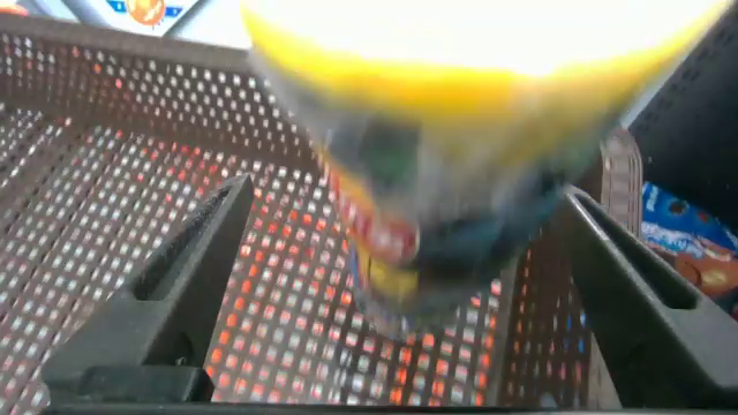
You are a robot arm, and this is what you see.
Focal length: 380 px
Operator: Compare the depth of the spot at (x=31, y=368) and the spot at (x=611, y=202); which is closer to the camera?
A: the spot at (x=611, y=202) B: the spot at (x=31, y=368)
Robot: A
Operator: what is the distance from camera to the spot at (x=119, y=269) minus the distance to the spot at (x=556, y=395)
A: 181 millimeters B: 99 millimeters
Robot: B
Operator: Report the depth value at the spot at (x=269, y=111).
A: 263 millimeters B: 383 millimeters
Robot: A
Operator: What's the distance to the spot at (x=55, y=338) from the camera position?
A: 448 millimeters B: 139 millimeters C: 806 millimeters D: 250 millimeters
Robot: D
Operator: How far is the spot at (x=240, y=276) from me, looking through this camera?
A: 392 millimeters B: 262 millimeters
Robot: B
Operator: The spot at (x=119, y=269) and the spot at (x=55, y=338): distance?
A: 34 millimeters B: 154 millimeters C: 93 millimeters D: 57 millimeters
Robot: D
